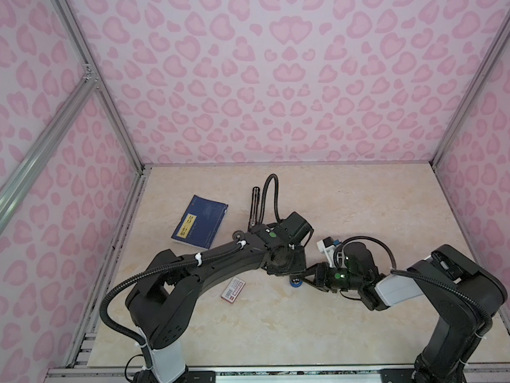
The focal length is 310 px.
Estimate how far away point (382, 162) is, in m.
1.254
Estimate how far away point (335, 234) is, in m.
1.025
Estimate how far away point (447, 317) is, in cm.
51.5
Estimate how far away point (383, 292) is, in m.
0.693
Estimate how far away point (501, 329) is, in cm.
84.8
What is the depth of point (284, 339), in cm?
82.0
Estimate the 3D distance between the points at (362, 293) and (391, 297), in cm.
8.1
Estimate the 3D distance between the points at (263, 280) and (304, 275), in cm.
12.2
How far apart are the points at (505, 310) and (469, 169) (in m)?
0.463
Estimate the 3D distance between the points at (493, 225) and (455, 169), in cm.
26.3
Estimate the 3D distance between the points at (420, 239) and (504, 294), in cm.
54.5
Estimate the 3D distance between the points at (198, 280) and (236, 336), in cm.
43.2
